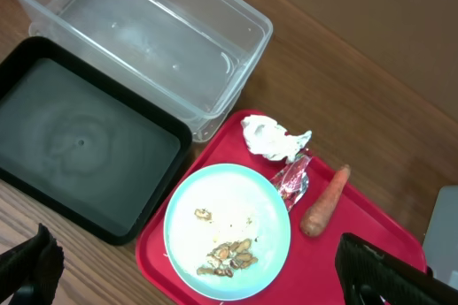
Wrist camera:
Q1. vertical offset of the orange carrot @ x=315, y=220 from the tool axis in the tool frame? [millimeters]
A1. Go 210mm down.

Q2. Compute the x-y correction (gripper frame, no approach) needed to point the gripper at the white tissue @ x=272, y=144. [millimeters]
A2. The gripper should go 112mm right and 119mm down.

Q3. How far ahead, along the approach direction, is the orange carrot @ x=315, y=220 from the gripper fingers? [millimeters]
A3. Close to 258mm.

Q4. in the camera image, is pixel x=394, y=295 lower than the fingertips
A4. Yes.

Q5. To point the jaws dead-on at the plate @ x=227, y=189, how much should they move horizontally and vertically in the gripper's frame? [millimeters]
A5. The gripper should go 42mm right and 173mm down.

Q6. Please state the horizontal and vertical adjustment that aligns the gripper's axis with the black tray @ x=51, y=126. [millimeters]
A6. Shift 209mm left and 81mm down.

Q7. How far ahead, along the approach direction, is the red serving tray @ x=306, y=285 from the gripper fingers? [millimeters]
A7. Close to 220mm.

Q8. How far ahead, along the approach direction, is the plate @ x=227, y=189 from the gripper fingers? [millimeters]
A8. Close to 284mm.

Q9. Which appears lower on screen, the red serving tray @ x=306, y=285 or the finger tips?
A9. The red serving tray @ x=306, y=285 is lower in the photo.

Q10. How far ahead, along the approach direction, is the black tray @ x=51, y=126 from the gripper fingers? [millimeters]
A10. Close to 305mm.

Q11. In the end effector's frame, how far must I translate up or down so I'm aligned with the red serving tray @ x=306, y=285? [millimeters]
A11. You'd move 303mm down.

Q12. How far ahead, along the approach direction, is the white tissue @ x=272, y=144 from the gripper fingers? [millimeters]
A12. Close to 326mm.

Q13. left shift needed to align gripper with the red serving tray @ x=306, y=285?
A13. No

